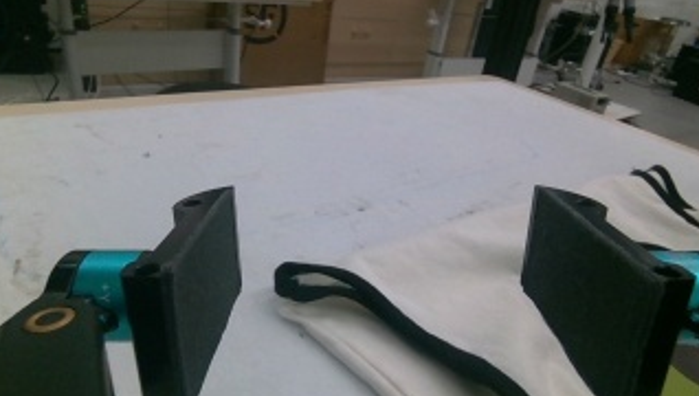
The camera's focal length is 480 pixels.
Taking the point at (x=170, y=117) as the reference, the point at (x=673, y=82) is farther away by 336.7 cm.
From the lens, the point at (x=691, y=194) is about 41.5 cm away.
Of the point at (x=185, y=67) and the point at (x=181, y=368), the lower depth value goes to the point at (x=181, y=368).
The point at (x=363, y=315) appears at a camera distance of 21.6 cm.
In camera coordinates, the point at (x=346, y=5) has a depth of 243.3 cm.
